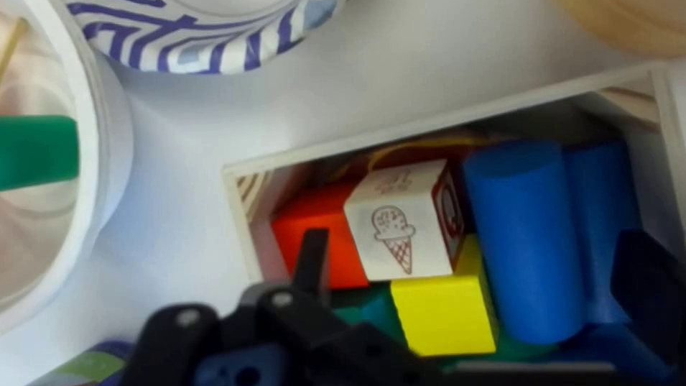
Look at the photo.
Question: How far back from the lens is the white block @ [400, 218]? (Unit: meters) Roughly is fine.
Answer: Approx. 0.17 meters.

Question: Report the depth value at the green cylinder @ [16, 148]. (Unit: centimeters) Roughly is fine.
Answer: Approx. 21 centimeters.

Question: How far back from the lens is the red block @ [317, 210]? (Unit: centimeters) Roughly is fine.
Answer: Approx. 18 centimeters.

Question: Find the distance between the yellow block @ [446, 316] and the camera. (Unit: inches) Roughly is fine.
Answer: Approx. 7 inches.

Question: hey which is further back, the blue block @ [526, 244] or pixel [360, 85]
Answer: Pixel [360, 85].

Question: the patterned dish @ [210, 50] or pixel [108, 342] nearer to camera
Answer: The patterned dish @ [210, 50].

